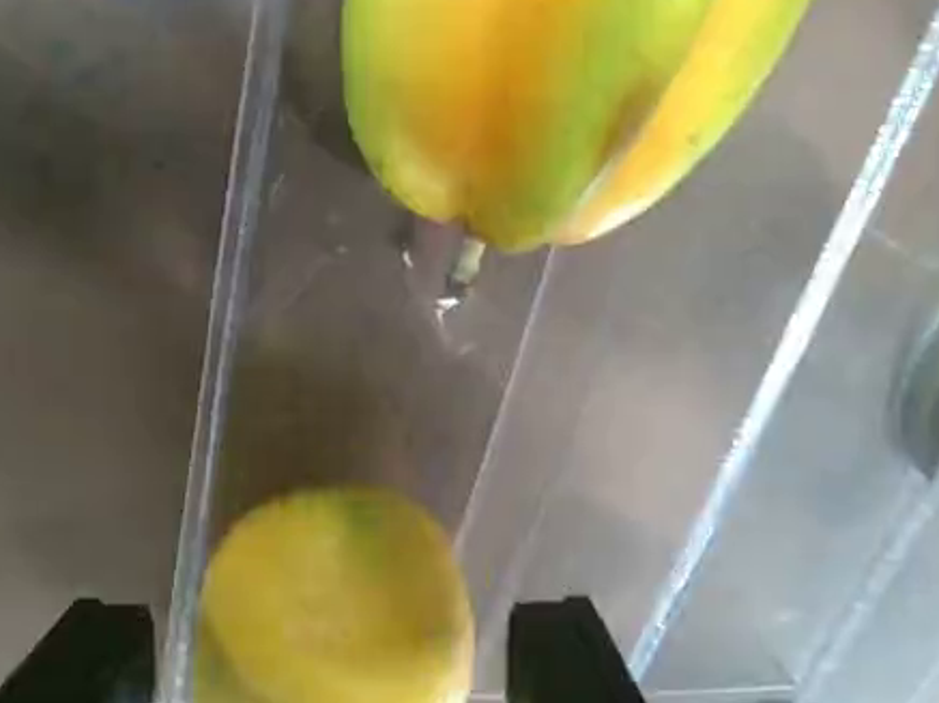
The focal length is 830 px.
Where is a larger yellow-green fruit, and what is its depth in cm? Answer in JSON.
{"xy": [598, 22], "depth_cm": 10.2}
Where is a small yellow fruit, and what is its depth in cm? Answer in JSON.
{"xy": [334, 652], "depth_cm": 14.7}
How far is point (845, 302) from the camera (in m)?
0.216
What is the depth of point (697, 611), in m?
0.263
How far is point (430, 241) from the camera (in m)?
0.181
